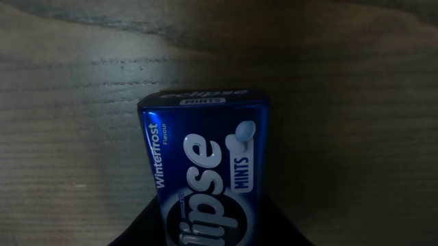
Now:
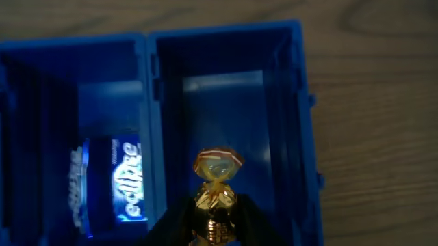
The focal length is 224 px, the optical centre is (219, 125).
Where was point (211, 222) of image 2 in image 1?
moved
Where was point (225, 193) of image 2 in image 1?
moved
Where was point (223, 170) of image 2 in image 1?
moved
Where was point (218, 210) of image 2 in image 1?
moved
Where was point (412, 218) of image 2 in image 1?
out of view
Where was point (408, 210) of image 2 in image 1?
out of view
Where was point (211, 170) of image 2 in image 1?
moved
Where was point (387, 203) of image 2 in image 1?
out of view
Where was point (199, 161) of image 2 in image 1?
moved
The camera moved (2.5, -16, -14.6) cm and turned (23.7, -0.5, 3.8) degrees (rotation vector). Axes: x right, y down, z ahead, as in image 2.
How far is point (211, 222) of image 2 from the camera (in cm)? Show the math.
Match in image 1: it moved, so can't triangulate
Estimated depth ~ 8.3 cm
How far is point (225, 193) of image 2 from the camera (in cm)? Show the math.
Match in image 1: it moved, so can't triangulate
Estimated depth ~ 8.8 cm
